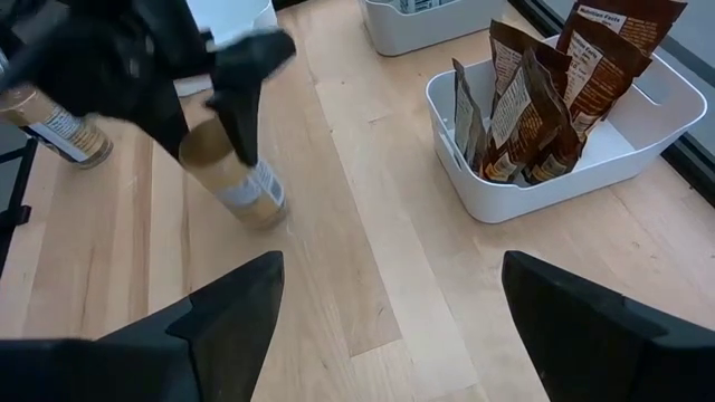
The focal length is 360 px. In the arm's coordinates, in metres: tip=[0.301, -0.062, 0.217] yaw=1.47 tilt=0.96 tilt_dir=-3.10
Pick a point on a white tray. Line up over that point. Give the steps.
White tray: pixel (629, 139)
Going straight down, the gripper lands at: (429, 373)
Gap right in the image ≈ 0.220 m
Gap up in the image ≈ 0.204 m
Image right, in the arm's axes = (cos(yaw), sin(yaw)) = (cos(1.47), sin(1.47)) = (0.101, 0.995)
Image up, in the arm's axes = (-sin(yaw), cos(yaw)) = (-0.995, 0.101)
Move = gap right × image right + gap up × image up = 0.220 × (0.101, 0.995) + 0.204 × (-0.995, 0.101) = (-0.181, 0.240) m
Target = tip + move = (0.301, -0.062) + (-0.181, 0.240) = (0.120, 0.178) m
Distance to move = √((-0.181)² + 0.240²) = 0.301 m
Lined up already (within 0.02 m)? 0.301 ≥ 0.02, so no
